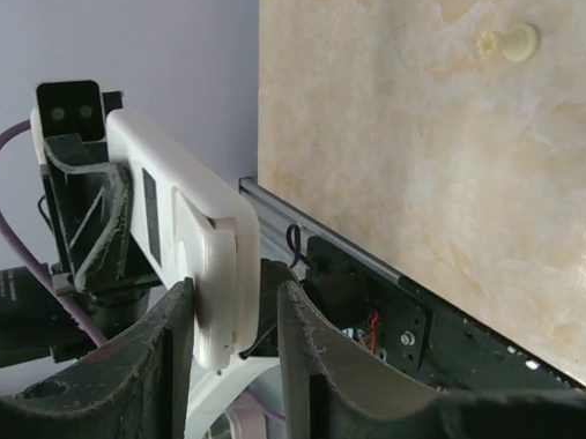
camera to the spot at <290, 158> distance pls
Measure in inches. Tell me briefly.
The distance between the lens and the spot at <290, 158> is 25.4 in.
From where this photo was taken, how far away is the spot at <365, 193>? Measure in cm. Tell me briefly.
The z-distance from the camera to the spot at <365, 193> is 52.8 cm.
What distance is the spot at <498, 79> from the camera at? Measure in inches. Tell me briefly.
The spot at <498, 79> has a depth from the camera of 14.7 in.
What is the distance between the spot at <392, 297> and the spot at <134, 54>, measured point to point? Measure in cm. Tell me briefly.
Going straight from the spot at <392, 297> to the spot at <134, 54> covers 44.3 cm.
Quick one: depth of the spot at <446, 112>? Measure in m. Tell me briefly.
The camera sees the spot at <446, 112> at a depth of 0.418 m.
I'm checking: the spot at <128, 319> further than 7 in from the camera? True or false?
True
